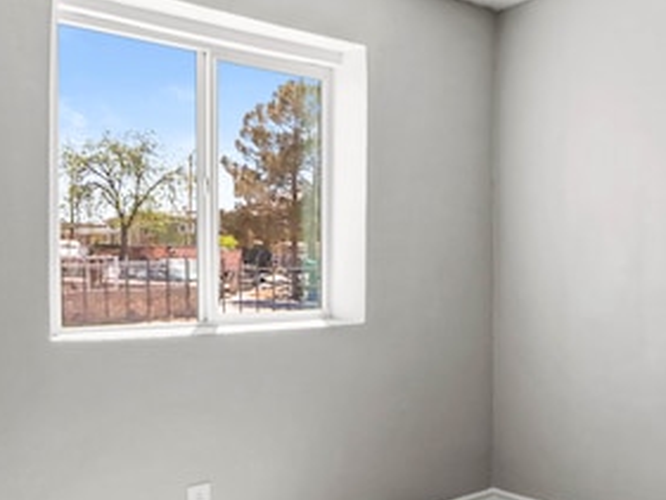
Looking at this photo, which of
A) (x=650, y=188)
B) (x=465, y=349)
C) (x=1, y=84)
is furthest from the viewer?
(x=465, y=349)

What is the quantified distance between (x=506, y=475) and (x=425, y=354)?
2.48 ft

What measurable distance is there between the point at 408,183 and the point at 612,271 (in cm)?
96

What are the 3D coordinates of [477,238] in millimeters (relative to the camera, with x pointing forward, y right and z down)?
(3567, 700, -56)

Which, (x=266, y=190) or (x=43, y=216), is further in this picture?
(x=266, y=190)

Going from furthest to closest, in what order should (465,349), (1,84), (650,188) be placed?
(465,349)
(650,188)
(1,84)

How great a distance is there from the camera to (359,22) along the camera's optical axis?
3179mm

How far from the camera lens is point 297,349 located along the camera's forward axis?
9.82 ft

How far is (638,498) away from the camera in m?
2.88

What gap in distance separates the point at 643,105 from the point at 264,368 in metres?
1.82

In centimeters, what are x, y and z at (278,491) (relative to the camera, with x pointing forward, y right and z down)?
(291, -19, 92)

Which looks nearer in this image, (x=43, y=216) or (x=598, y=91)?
(x=43, y=216)

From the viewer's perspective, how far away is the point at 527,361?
11.2ft

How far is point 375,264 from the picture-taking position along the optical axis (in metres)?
3.22

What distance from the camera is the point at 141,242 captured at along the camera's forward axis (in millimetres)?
2861

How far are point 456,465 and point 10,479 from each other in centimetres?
186

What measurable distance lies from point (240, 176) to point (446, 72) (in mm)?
1084

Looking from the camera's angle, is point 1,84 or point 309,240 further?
point 309,240

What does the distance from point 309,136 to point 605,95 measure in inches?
49.9

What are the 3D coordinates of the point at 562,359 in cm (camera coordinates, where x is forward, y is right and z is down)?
(325, 103, 49)

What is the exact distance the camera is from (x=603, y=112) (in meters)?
3.07

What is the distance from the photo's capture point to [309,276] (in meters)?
3.28

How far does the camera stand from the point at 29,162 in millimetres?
2474
